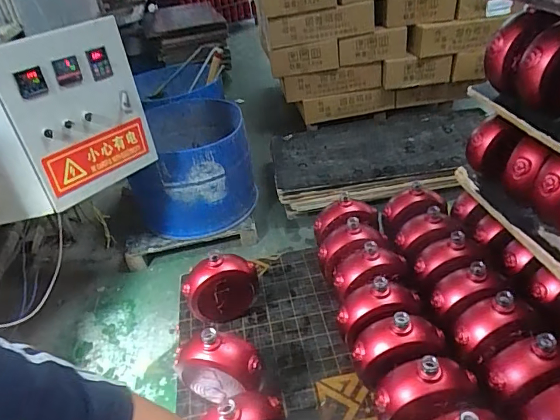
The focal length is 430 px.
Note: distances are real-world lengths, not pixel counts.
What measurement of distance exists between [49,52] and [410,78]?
1905 millimetres

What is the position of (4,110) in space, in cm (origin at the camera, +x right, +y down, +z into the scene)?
(-71.8, -26.0, 113.1)

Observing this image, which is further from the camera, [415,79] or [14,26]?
[415,79]

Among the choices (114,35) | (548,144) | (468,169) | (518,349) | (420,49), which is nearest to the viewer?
(518,349)

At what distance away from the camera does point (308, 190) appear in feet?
6.309

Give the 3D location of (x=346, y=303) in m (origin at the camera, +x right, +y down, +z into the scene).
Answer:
(0.111, 0.157, 0.715)

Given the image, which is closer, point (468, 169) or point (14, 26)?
point (468, 169)

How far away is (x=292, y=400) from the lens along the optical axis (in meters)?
0.712

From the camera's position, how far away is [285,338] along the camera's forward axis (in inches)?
31.96

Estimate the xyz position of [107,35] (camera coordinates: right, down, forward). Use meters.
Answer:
(-0.492, -0.498, 1.233)

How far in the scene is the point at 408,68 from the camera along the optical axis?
238.2 centimetres

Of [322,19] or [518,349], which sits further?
[322,19]

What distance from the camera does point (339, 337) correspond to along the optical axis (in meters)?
0.796

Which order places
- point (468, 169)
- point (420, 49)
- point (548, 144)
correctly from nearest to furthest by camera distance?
point (548, 144)
point (468, 169)
point (420, 49)

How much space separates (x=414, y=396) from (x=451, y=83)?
7.675 ft

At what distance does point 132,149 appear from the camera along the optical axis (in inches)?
57.11

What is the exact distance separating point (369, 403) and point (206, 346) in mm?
279

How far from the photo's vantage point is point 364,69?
7.756 feet

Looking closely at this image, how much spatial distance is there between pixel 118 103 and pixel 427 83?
1819mm

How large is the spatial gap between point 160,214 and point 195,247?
0.214 metres

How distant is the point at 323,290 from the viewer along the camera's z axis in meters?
0.894

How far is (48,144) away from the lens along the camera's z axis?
4.041 feet

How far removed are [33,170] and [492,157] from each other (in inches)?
46.65
